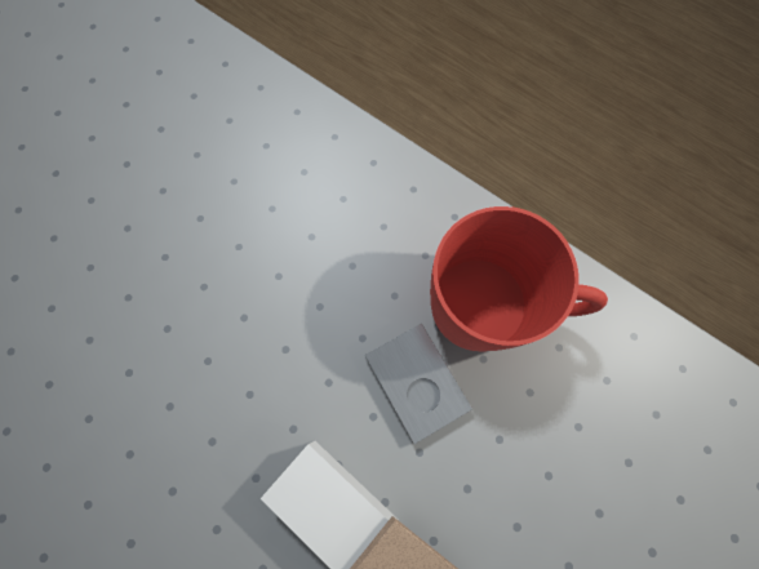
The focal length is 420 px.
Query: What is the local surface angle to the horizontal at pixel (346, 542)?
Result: 0°
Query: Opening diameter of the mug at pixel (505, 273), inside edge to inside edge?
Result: 8 centimeters
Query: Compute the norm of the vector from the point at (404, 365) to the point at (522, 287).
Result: 11 centimeters
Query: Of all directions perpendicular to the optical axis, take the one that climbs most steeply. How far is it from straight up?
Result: 74°
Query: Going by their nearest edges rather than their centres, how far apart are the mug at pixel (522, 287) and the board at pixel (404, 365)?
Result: 1 centimeter
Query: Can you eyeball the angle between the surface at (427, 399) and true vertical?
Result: 90°
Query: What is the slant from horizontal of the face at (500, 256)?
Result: 83°
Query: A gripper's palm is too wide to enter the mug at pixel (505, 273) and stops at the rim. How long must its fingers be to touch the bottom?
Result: 7 centimeters
